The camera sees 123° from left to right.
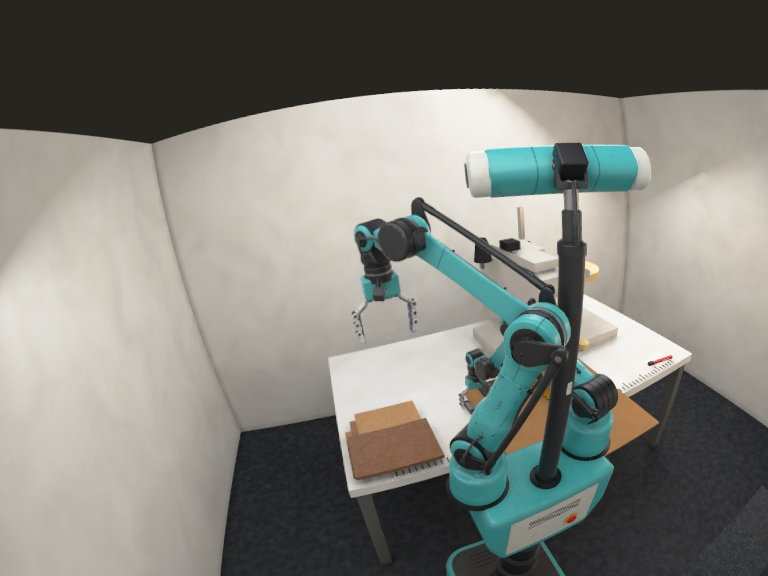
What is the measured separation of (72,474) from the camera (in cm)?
76.1

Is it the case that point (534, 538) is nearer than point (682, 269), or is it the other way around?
point (534, 538)

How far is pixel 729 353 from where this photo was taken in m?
1.85

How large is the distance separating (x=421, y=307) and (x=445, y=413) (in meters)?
1.16

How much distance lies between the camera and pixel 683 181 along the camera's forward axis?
2.08 meters

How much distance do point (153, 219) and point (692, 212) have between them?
3.91 m

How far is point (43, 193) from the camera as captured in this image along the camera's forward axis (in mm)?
871

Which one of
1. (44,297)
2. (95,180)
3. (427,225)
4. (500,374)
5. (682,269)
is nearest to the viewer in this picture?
(500,374)

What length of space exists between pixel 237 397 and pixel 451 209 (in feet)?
7.17

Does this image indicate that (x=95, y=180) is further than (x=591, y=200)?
No

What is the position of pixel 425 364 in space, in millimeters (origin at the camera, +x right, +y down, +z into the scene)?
(239, 441, 2020)

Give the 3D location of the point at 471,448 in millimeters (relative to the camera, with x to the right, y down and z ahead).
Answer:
(193, 355, 720)

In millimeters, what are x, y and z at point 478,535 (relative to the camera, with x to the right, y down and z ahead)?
(520, 1361, 1593)

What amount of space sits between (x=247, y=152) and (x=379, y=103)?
3.016 ft

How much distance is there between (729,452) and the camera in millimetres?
1440

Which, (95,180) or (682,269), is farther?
(682,269)

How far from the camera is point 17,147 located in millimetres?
700

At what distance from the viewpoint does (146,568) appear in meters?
0.90

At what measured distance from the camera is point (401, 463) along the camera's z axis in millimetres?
1284

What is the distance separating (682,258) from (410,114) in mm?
2504

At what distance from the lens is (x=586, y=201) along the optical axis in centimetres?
269.2

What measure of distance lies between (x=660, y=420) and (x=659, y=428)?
0.06 m

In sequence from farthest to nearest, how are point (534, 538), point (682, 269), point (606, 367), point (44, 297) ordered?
point (682, 269)
point (606, 367)
point (44, 297)
point (534, 538)
